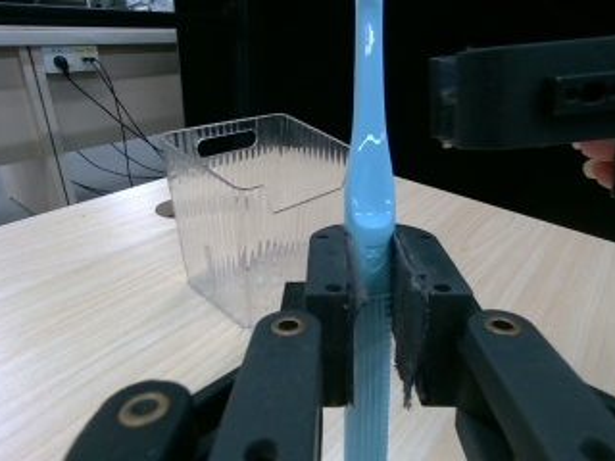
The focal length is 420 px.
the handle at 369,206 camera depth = 3.4 in
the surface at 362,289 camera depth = 3.5 in
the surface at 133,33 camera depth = 60.6 in
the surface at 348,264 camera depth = 3.2 in
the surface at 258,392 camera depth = 2.1 in
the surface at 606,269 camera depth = 14.6 in
